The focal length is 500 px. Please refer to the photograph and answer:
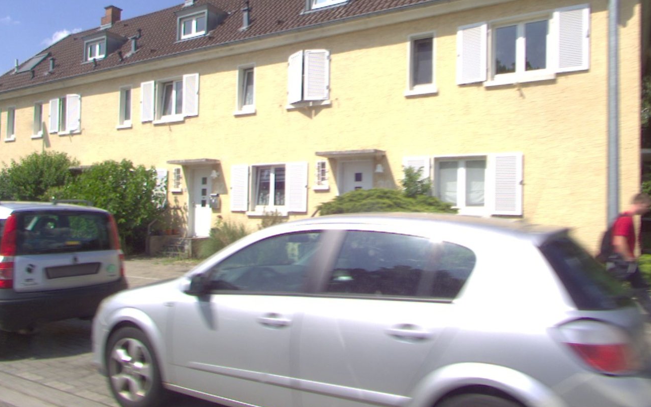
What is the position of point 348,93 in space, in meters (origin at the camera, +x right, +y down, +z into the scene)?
(0.63, -2.80, 13.04)

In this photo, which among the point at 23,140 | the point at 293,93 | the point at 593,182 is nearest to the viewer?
the point at 593,182

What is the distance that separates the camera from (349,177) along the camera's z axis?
43.2 feet

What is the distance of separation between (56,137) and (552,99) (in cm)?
1846

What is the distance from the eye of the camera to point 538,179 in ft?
34.4

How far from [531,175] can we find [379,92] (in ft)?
13.9

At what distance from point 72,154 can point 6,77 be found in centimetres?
874

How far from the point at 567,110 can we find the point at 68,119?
18003mm

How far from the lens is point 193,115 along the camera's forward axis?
16.1 metres

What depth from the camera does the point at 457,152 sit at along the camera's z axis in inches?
452

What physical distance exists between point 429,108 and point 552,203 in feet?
11.6

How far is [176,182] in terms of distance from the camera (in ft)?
54.0

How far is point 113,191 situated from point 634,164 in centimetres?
1366

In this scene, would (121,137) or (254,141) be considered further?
(121,137)

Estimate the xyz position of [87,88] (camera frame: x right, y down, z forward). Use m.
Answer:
(-9.11, -4.23, 19.17)

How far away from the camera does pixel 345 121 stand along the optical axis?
1308 centimetres

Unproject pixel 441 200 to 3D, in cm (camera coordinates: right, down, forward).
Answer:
(281, -7, 1186)

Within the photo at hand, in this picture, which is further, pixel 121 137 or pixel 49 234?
pixel 121 137

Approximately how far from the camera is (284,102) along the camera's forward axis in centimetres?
1417

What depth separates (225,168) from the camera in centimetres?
1529

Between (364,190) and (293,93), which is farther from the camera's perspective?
(293,93)

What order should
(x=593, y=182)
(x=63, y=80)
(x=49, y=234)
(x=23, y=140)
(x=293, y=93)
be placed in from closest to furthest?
1. (x=49, y=234)
2. (x=593, y=182)
3. (x=293, y=93)
4. (x=63, y=80)
5. (x=23, y=140)

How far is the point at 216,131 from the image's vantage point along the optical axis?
1554 centimetres
